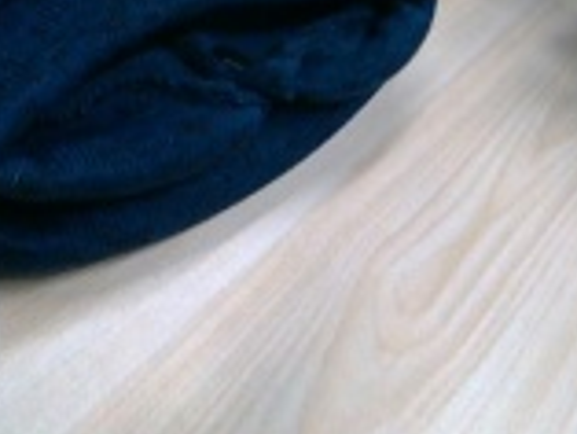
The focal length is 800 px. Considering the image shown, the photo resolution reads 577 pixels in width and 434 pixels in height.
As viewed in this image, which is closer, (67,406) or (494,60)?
(67,406)

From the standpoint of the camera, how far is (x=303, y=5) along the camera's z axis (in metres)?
0.211

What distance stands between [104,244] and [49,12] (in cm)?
4.9

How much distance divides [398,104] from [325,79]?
0.059 metres

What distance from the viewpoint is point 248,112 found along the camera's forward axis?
0.185 metres

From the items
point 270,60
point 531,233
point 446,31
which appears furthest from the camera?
point 446,31

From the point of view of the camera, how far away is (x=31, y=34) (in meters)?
0.147

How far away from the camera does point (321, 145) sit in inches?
8.60

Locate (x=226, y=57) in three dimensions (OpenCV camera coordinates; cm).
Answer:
(-1.5, -3.9, 19.1)

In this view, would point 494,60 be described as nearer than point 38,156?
No

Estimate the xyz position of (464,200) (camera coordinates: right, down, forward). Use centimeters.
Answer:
(5.2, -0.5, 24.3)

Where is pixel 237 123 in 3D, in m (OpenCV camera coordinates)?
(-0.012, -0.022, 0.182)

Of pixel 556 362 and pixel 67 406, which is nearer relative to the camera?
pixel 67 406

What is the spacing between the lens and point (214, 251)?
19.1 centimetres

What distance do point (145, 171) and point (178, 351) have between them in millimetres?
39

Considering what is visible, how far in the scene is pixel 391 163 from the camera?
0.786 feet

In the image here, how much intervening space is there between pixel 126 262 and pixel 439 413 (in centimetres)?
8.0

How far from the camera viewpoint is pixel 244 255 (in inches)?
7.61

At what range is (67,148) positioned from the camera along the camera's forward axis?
151 millimetres

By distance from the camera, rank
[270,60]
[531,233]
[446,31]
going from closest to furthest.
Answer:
[270,60] < [531,233] < [446,31]

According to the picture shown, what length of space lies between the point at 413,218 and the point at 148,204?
0.085 meters

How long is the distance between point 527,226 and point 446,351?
0.064m

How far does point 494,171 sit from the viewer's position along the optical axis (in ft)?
0.849
